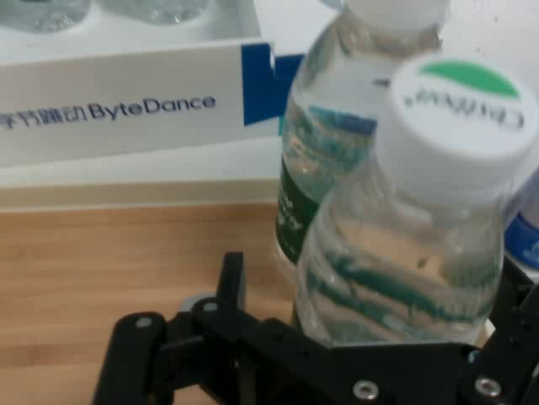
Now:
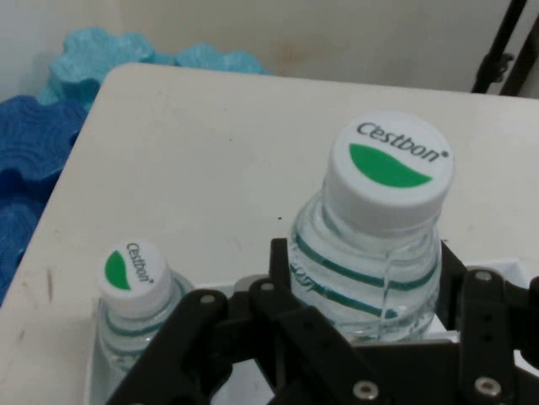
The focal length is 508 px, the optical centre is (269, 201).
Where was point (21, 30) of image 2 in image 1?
out of view
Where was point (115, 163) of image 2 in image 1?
out of view
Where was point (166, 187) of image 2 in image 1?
out of view
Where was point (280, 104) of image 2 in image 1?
out of view
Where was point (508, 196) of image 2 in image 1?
out of view
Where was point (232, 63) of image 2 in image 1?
out of view
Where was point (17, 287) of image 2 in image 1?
out of view
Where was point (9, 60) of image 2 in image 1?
out of view
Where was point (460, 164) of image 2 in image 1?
out of view
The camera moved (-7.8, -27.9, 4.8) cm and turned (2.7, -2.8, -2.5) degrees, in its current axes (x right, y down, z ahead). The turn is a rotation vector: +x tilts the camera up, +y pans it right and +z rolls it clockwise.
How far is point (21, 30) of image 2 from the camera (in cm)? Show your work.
Match in image 1: out of view, so can't triangulate
Depth by eye ≈ 66.1 cm
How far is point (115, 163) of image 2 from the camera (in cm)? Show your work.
Match in image 1: out of view, so can't triangulate
Depth by eye ≈ 52.2 cm
